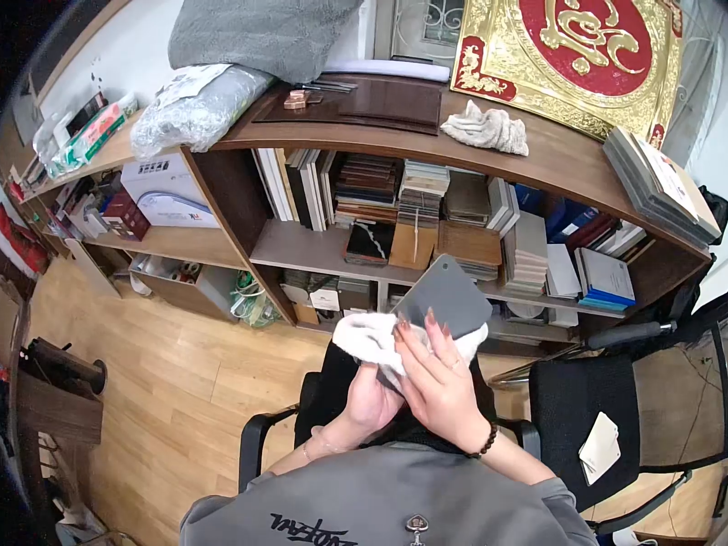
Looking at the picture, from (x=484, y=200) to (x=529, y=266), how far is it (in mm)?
206

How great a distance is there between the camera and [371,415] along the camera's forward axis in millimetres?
280

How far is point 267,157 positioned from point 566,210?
761mm

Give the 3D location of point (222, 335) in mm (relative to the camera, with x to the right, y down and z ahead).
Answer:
(-661, 273, 1154)

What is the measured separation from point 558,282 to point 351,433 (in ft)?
2.076

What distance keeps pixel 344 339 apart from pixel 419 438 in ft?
0.677

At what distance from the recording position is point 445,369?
267 millimetres

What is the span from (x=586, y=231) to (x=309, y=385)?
846 mm

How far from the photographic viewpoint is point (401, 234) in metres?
0.600

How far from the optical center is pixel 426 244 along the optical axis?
612 millimetres

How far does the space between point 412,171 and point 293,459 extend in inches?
22.70

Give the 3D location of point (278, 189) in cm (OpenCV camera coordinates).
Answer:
(-21.6, -20.7, 65.1)

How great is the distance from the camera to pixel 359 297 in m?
0.920

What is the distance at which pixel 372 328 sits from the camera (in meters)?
0.265

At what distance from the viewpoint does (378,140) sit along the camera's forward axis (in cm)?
35.2

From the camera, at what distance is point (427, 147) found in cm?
34.5

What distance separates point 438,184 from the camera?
593 millimetres

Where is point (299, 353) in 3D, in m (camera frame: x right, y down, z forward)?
(-0.267, 0.324, 1.091)
